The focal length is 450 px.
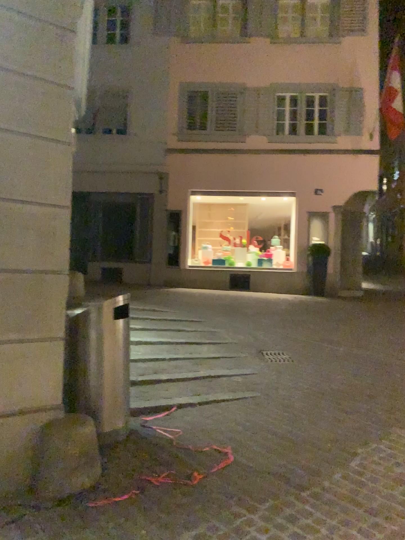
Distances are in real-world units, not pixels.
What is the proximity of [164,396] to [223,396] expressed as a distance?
59cm

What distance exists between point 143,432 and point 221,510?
121 centimetres

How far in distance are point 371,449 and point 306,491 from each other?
832mm

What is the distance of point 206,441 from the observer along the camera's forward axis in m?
3.59

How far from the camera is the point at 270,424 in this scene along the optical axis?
388cm

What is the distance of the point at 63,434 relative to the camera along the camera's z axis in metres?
3.04

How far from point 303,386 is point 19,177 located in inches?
135

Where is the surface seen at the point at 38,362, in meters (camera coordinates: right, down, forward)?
(-1.14, 0.69, 3.14)

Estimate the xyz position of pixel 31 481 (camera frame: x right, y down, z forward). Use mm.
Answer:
(-1128, 1439, 2982)

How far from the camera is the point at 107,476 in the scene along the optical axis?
10.2ft

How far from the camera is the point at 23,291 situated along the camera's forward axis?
3.08 metres

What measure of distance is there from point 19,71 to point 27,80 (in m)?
0.07

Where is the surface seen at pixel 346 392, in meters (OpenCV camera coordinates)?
(1.47, 1.31, 4.59)

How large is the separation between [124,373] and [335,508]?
1852 millimetres

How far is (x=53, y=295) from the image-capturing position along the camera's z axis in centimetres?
320

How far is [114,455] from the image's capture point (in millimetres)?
3381

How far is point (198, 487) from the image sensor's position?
294cm

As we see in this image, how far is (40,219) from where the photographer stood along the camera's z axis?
124 inches
